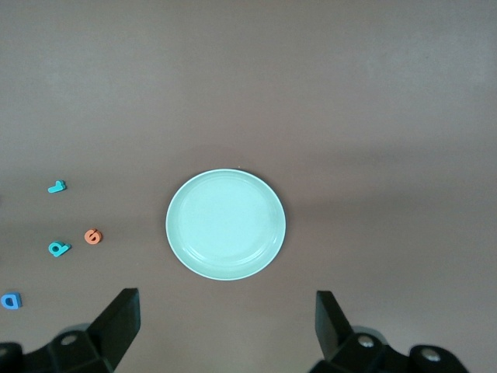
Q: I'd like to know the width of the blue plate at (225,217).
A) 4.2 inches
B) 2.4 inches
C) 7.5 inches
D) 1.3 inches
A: C
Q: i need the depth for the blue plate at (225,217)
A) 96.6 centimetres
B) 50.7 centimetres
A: B
